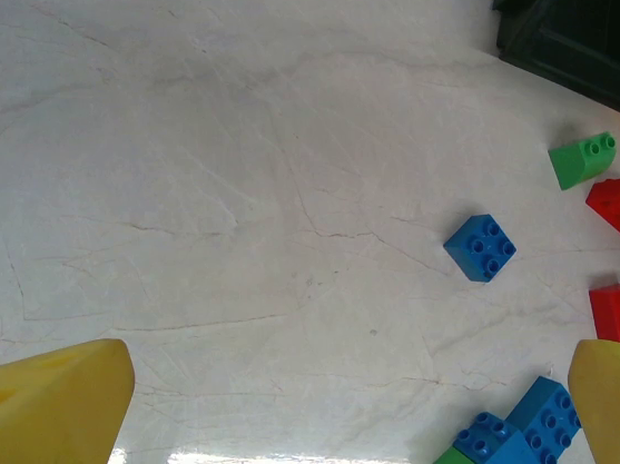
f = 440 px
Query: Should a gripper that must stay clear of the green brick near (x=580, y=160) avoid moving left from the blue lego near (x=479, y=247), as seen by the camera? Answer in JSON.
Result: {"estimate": "no"}
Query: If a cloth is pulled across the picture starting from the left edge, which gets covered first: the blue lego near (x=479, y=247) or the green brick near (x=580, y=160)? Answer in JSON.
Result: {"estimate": "the blue lego"}
